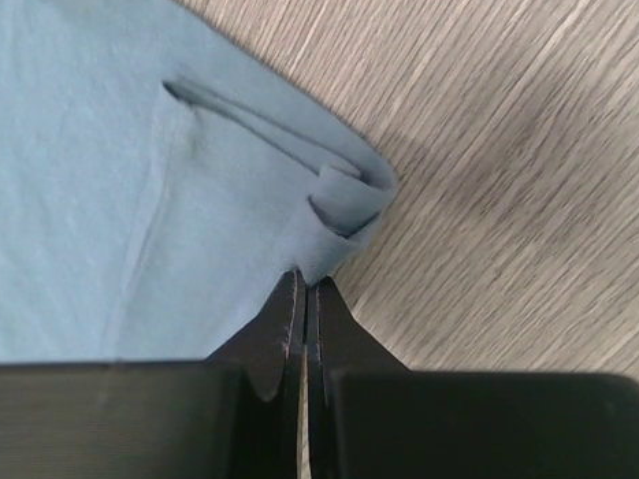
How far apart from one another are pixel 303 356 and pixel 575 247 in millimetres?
104

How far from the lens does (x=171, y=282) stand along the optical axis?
0.24m

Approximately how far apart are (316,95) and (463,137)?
53 mm

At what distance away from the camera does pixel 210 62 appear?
202 millimetres

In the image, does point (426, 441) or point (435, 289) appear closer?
point (426, 441)

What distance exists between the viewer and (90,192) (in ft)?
0.83

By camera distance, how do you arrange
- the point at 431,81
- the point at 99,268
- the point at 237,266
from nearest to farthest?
the point at 431,81
the point at 237,266
the point at 99,268

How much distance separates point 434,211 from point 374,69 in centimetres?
5.0

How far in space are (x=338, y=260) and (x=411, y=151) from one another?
4.4cm

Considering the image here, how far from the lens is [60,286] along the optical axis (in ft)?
0.92

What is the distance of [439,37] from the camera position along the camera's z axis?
16.1cm

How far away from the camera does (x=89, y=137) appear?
243 mm

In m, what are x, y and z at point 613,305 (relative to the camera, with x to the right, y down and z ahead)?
(0.086, 0.019, 0.156)

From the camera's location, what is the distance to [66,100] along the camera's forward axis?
0.24 m

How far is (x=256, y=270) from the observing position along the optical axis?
8.34 inches

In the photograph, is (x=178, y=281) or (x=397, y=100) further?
(x=178, y=281)

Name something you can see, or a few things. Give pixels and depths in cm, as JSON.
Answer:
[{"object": "shirt", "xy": [43, 143], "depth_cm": 25.9}]

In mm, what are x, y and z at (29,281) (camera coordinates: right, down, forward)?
(-159, 23, 292)
